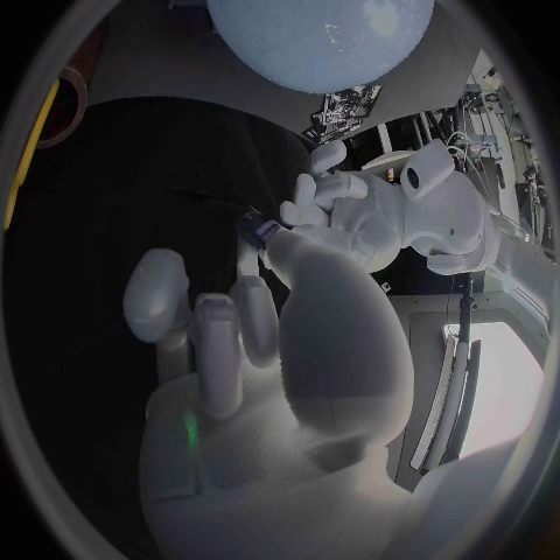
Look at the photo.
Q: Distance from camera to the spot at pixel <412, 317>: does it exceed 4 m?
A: No.
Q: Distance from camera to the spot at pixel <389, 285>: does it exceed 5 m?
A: No.
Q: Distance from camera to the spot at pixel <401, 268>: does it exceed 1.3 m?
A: Yes.
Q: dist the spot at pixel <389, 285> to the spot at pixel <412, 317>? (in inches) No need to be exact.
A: About 31 in.
